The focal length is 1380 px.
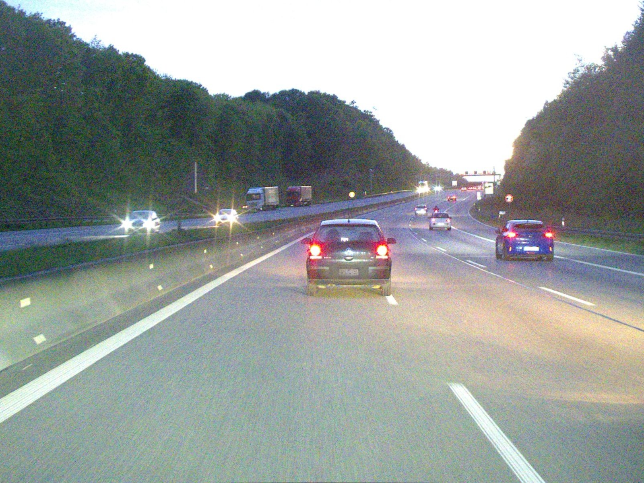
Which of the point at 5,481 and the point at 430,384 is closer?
the point at 5,481

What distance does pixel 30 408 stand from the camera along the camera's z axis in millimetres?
10629

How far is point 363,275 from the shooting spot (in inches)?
937

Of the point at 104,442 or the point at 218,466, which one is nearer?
the point at 218,466

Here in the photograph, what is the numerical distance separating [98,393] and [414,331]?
7134mm

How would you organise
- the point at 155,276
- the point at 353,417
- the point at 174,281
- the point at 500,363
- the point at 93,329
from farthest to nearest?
the point at 174,281, the point at 155,276, the point at 93,329, the point at 500,363, the point at 353,417

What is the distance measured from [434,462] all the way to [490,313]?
1292 centimetres

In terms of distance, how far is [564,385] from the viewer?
41.0 feet

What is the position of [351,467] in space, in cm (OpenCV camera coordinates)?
(18, 134, 825)

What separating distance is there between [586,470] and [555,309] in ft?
47.1

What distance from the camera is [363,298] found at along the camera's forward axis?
24514mm

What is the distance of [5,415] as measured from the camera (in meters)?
10.2

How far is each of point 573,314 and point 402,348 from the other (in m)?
6.44

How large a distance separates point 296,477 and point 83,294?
10069mm

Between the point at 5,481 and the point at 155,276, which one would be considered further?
the point at 155,276

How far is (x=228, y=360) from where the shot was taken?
14.3 m

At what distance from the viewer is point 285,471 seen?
8.18 metres

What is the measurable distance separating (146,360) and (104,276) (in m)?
5.51

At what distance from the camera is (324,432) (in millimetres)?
9643

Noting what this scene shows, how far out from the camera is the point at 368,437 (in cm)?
948

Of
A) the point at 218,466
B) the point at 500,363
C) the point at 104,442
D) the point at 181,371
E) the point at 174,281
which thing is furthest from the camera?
the point at 174,281

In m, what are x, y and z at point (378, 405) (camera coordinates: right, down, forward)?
(0.45, 1.30, 10.94)

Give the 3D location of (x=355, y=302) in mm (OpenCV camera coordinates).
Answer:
(579, 1038, 23738)
